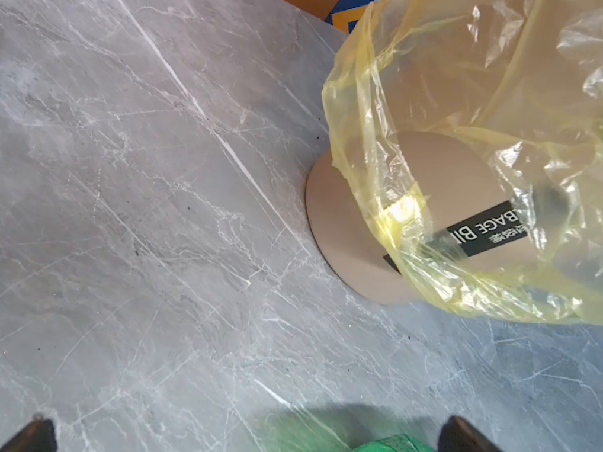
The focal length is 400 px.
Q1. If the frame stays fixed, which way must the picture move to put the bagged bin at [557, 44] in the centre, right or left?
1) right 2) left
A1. 2

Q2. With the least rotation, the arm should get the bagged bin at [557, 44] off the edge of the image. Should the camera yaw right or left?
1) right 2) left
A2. 2

